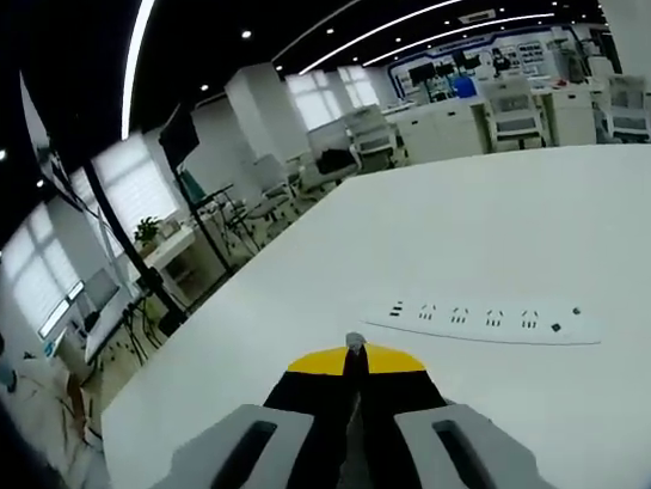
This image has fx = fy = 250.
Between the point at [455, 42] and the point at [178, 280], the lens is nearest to the point at [178, 280].
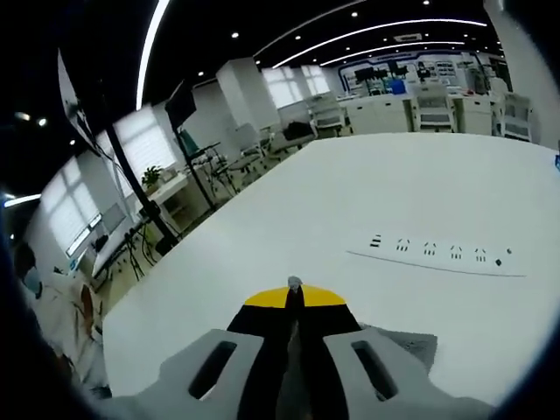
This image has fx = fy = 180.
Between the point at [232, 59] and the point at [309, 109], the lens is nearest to the point at [309, 109].
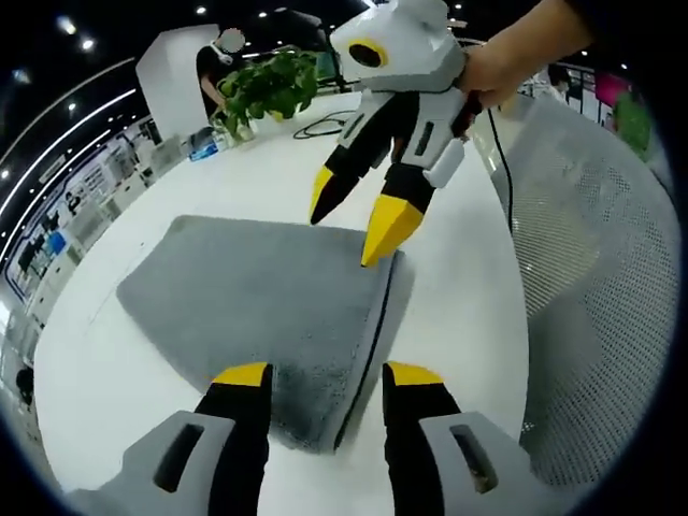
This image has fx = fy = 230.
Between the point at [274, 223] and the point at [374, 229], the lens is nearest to the point at [374, 229].
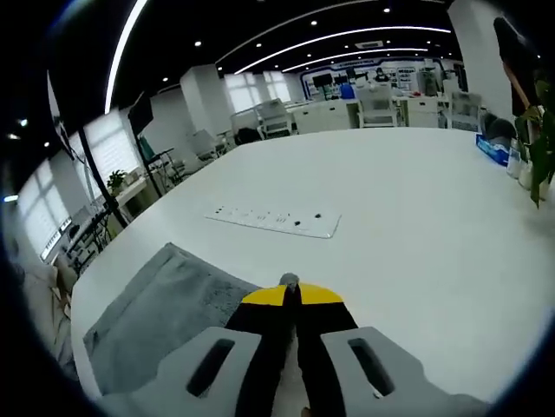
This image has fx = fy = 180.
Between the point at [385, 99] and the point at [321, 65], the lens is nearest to the point at [385, 99].
